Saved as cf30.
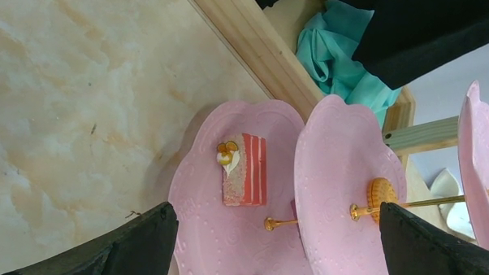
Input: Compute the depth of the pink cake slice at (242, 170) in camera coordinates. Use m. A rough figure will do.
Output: 0.31 m
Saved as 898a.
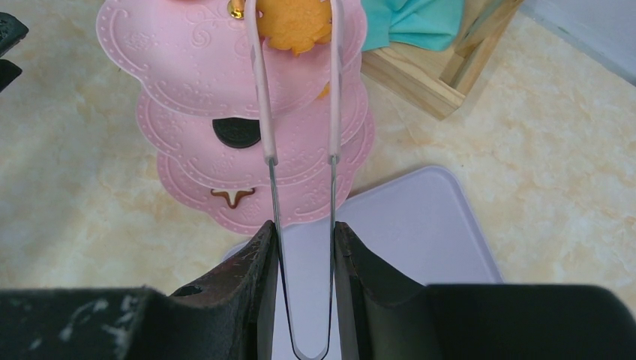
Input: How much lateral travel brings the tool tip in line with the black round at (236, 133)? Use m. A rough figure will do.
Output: 0.06 m to the left
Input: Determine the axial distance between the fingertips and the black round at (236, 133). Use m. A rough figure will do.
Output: 0.13 m
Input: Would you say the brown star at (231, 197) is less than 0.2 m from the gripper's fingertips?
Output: Nope
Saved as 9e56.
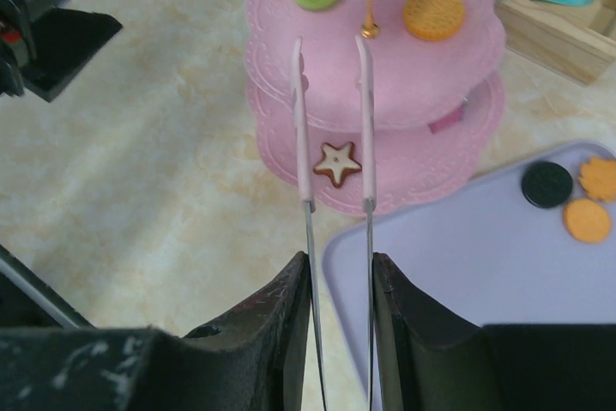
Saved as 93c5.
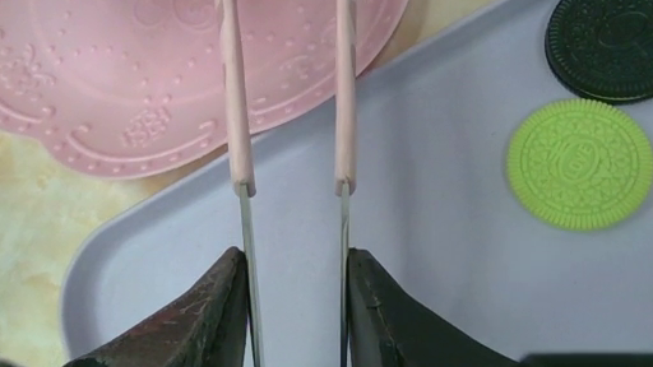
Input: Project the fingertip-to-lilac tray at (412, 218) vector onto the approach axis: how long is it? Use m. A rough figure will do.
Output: 0.04 m
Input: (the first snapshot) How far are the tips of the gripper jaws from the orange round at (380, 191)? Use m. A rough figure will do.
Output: 0.20 m
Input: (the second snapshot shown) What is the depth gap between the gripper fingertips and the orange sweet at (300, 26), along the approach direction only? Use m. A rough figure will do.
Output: 0.09 m
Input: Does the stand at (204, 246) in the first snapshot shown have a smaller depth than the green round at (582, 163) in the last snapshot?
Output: Nope
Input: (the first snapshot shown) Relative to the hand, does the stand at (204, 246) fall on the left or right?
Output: Left
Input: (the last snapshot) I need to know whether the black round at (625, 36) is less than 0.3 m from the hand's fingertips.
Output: Yep
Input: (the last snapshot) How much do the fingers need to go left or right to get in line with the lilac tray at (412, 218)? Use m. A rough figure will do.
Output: 0.04 m to the right
